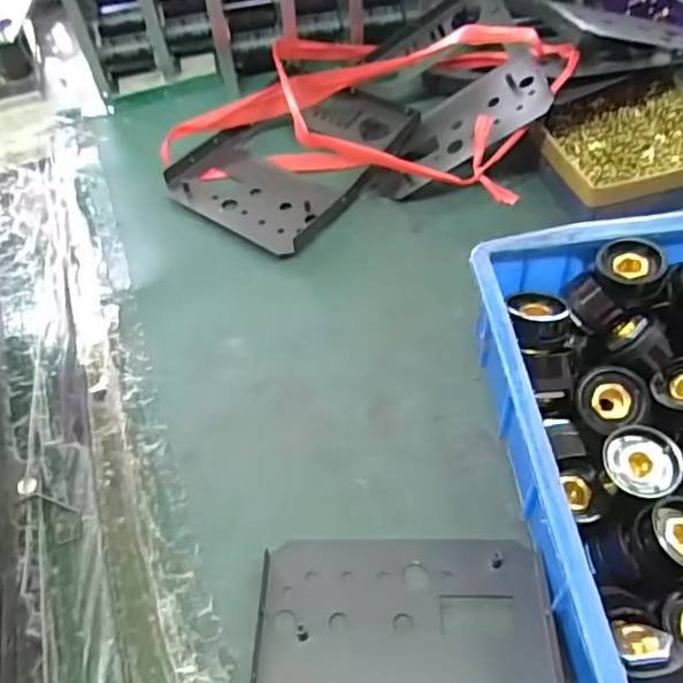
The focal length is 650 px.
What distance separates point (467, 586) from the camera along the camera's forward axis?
1.161ft

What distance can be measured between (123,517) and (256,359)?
0.136 m

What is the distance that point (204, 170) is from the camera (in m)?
0.581

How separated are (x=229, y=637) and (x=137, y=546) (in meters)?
0.080

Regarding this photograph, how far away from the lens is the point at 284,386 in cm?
44.5

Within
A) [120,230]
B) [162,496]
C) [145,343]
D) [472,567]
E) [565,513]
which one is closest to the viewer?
[565,513]

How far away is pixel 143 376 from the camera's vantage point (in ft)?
1.500

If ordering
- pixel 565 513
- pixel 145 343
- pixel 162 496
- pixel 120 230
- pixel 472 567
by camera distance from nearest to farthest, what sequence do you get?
pixel 565 513, pixel 472 567, pixel 162 496, pixel 145 343, pixel 120 230

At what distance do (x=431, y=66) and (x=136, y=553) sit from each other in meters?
0.494

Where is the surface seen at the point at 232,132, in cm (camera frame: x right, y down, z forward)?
(-10.2, -19.5, 60.7)

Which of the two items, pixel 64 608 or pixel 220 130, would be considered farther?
pixel 220 130

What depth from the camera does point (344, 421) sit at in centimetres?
42.6

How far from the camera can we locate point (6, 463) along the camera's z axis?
419 mm

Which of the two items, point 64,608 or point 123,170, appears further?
point 123,170

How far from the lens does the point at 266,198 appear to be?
0.555 meters

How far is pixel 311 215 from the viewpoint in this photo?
532mm

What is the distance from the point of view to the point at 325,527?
1.250 ft

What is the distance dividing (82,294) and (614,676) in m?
0.434

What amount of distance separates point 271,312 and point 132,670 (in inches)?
9.81

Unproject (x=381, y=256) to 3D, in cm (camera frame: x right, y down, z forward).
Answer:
(3.2, -6.8, 52.0)

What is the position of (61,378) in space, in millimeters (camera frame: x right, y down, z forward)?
(-199, 27, 461)

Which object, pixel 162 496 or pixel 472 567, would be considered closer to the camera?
pixel 472 567

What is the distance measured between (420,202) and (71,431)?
0.325 m
